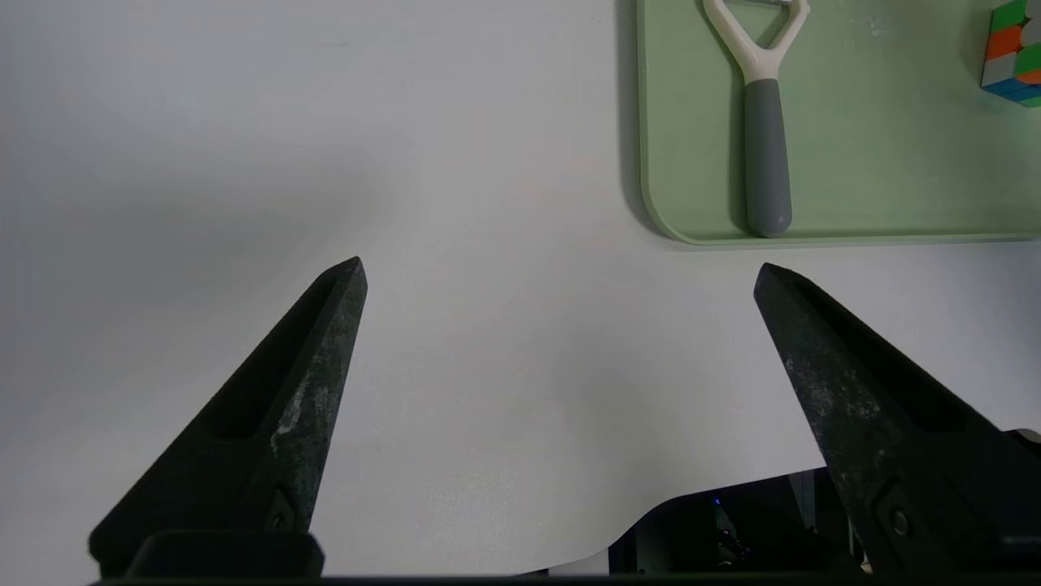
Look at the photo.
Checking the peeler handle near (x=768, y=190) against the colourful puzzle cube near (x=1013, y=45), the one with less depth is the peeler handle.
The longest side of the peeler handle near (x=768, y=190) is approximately 8 cm.
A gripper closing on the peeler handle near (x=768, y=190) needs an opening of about 2 cm.
